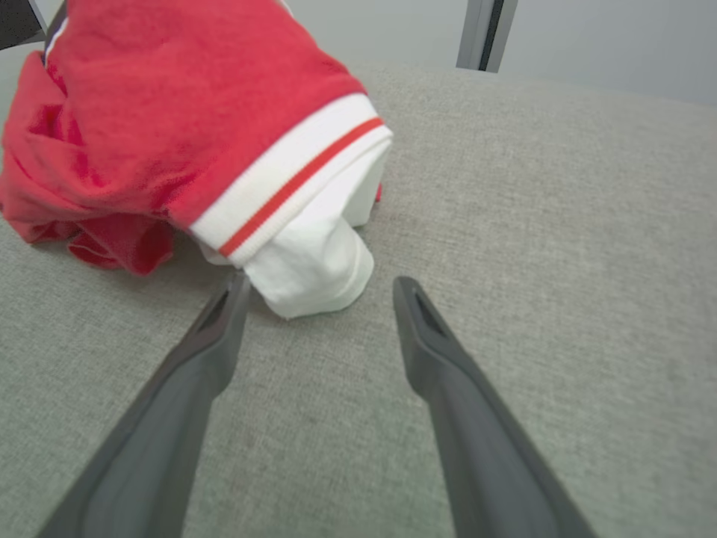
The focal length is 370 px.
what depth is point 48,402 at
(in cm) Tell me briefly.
Maybe 11.3 centimetres.
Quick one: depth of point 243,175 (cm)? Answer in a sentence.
Its depth is about 9.6 centimetres.
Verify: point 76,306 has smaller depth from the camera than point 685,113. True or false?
True.
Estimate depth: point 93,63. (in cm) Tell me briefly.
Around 9.2 centimetres.
